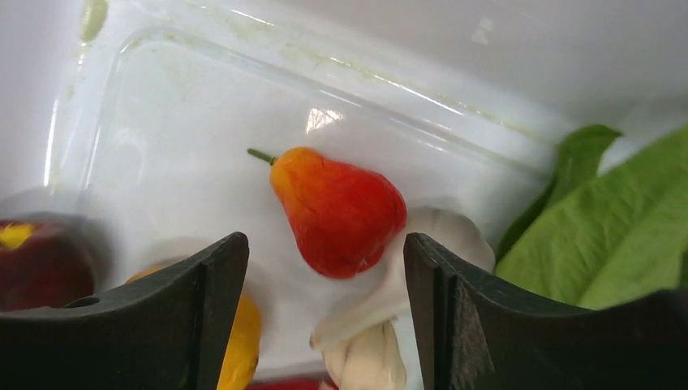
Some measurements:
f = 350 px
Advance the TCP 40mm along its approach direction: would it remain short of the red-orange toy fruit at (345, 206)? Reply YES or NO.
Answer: NO.
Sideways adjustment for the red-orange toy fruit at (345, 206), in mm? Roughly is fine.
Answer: Right 9mm.
